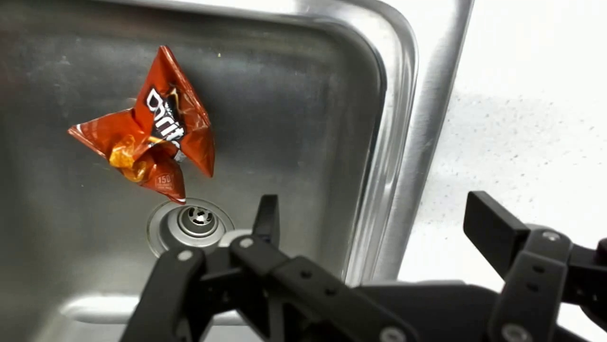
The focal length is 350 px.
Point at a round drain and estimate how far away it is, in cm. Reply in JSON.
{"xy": [192, 224], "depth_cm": 45.7}
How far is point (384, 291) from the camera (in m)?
0.094
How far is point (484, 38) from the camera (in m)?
0.252
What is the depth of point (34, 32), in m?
0.317
